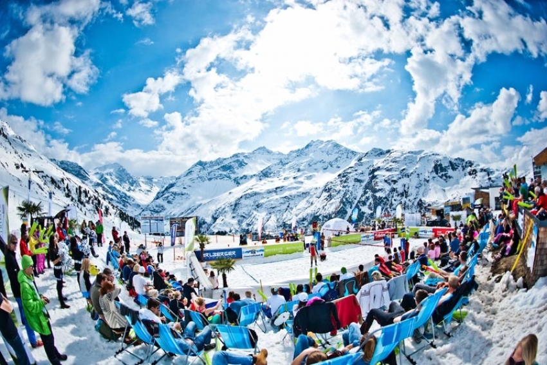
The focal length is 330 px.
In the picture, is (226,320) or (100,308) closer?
(100,308)

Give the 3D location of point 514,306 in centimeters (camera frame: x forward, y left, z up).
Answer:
(527, -383, -197)

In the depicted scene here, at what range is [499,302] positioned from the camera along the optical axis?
5793 millimetres

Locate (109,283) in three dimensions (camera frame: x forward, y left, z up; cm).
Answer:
(573, 283, -174)

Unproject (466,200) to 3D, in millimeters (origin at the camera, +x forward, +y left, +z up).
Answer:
(49344, -28654, -2727)

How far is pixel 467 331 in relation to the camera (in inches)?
203

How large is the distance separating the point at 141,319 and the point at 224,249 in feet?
54.7

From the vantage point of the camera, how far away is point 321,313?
17.7 feet

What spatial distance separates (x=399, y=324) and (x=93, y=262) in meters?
12.1

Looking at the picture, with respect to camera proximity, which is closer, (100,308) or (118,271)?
(100,308)

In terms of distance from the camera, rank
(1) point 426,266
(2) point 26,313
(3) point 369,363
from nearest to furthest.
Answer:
(3) point 369,363 < (2) point 26,313 < (1) point 426,266

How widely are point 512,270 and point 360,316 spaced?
10.6ft

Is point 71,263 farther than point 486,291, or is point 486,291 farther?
point 71,263

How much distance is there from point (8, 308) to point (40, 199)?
3586 centimetres

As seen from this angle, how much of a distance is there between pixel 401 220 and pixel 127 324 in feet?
114

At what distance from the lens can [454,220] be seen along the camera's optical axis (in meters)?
37.1

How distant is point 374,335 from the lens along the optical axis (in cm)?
381

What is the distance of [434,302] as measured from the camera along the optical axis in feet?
15.6

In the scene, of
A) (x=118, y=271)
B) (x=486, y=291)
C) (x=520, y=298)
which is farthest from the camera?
(x=118, y=271)

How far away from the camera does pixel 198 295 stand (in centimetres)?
1005

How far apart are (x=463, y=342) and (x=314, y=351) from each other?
289 cm

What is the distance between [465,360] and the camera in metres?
4.47

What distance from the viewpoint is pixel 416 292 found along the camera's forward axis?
18.3ft
